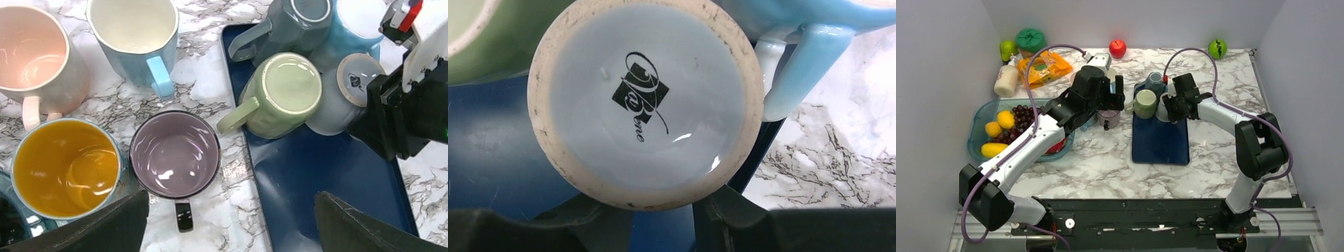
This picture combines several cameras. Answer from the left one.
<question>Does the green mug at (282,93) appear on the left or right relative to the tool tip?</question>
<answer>Right, I think.</answer>
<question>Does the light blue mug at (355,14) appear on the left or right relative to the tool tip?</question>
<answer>Right, I think.</answer>
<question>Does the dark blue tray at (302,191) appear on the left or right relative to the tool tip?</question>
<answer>Right, I think.</answer>
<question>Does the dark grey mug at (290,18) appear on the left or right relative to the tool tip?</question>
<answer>Right, I think.</answer>
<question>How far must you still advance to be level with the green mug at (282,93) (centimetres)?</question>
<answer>Approximately 18.2 cm.</answer>
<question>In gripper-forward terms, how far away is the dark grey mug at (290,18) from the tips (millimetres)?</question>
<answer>Roughly 241 mm ahead of the tips.</answer>
